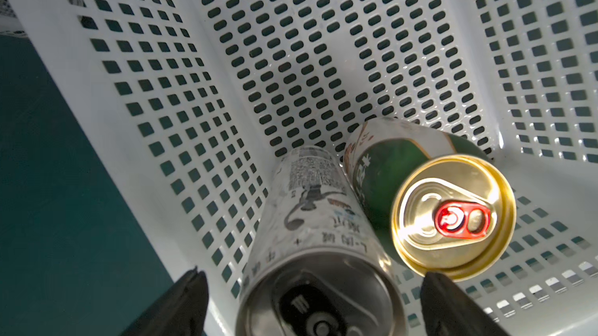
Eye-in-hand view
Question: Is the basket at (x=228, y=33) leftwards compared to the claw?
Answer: Yes

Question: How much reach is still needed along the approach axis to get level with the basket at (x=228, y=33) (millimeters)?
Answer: 154 millimeters along the approach axis.

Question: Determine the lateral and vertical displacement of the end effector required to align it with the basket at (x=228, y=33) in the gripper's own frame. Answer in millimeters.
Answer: Move 67 millimeters left and 63 millimeters up.

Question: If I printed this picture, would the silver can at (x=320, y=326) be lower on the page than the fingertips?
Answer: Yes.

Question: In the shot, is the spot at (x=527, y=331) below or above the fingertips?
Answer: In the shot, the spot at (x=527, y=331) is below the fingertips.

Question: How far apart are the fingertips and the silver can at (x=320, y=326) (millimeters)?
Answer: About 15 millimeters straight-line.

